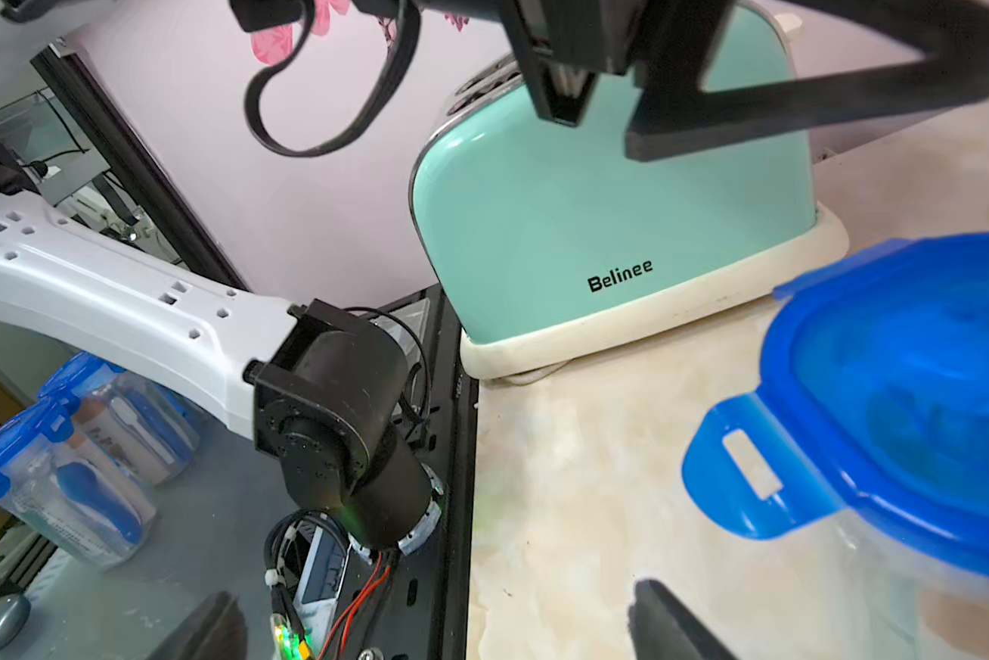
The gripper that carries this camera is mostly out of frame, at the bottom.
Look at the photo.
The jar lid at pixel column 985, row 393, left of the hand or right of it? Return JSON.
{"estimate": "right"}
How far in front of the end effector tip, along its axis, is the jar lid at pixel column 985, row 393? [millimetres] Return JSON.
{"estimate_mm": 29}
